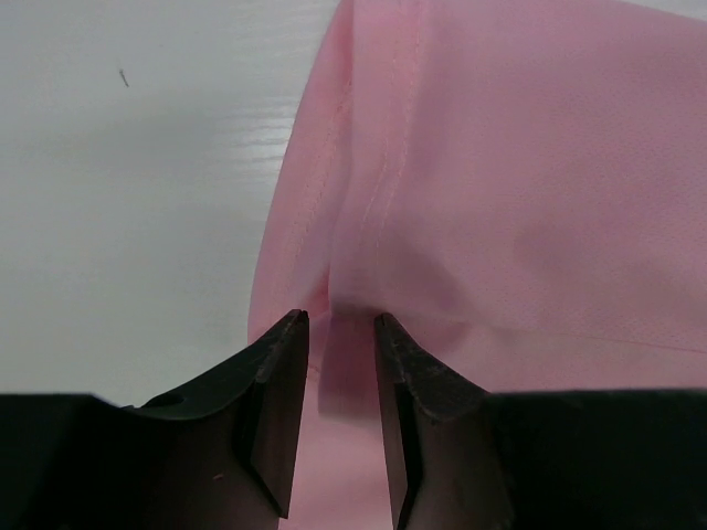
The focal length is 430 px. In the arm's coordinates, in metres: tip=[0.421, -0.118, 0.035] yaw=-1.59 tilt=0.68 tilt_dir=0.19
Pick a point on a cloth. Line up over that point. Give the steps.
Cloth: at (492, 182)
Where the gripper would land: (341, 314)
Error right in the image: about 0.048 m
Error up in the image: about 0.046 m
Image right, in the arm's axes = (cos(yaw), sin(yaw)) = (cos(-1.59), sin(-1.59)) = (-0.019, -1.000)
Image up, in the arm's axes = (-sin(yaw), cos(yaw)) = (1.000, -0.019)
Move = error right * image right + error up * image up = 0.048 * (-0.019, -1.000) + 0.046 * (1.000, -0.019) = (0.045, -0.049) m
New position = tip + move = (0.421, -0.118) + (0.045, -0.049) = (0.466, -0.167) m
Distance to move = sqrt(0.045^2 + (-0.049)^2) = 0.067 m
Lined up already (within 0.02 m)? 0.067 >= 0.02, so no
